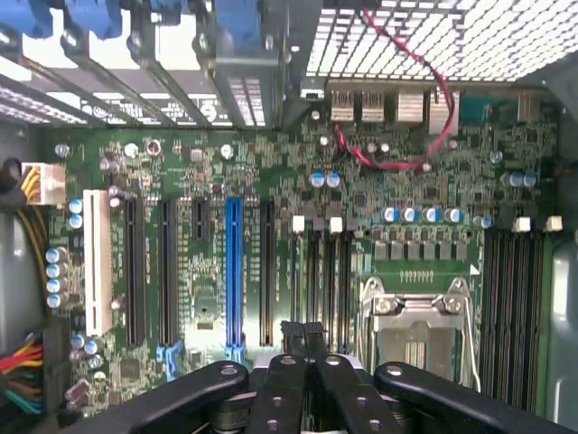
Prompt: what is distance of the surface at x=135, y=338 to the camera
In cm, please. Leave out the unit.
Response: 21.9

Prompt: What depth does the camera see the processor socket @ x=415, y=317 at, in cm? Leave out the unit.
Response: 22.4

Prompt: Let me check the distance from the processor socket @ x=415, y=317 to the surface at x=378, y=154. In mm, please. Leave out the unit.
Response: 105

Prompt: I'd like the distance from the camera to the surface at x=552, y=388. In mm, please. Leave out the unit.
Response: 234

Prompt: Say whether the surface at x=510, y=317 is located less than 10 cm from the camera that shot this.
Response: No.

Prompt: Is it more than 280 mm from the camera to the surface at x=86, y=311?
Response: No.

